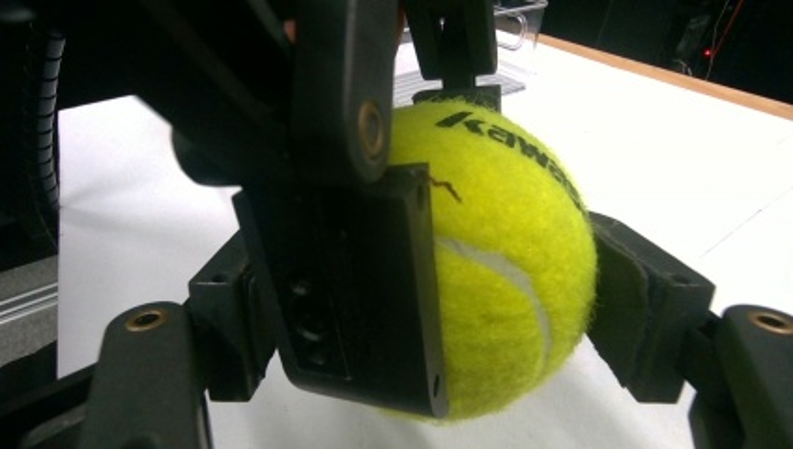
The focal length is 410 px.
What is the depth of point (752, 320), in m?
0.06
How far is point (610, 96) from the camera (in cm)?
36.2
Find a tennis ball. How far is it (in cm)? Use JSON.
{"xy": [517, 260], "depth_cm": 5.4}
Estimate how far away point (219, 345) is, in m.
0.06
